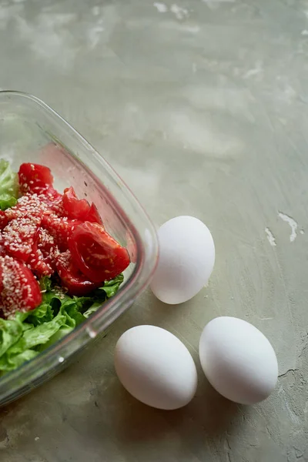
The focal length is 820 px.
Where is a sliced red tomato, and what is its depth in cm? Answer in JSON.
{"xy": [97, 252], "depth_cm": 50.6}
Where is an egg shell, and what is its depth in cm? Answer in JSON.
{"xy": [182, 259], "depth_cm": 50.7}
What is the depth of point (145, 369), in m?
0.481
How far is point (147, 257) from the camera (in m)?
0.497
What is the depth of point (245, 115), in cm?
62.6
